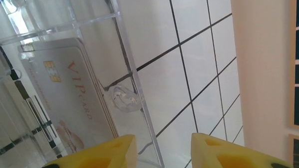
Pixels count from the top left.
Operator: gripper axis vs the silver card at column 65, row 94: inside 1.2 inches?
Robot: No
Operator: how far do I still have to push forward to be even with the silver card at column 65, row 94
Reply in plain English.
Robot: In the pointing direction, the distance still to close between the jaws and the silver card at column 65, row 94 is 0.013 meters.
